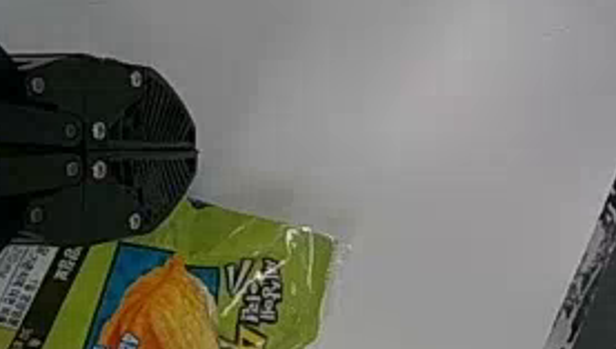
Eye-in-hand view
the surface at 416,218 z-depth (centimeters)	29.7
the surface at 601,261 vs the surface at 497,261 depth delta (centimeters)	135.8
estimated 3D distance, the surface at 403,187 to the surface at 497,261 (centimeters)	10.4
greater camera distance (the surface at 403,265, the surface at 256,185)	surface at 403,265
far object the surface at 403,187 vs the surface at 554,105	surface at 554,105
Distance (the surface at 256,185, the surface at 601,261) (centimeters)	184.1
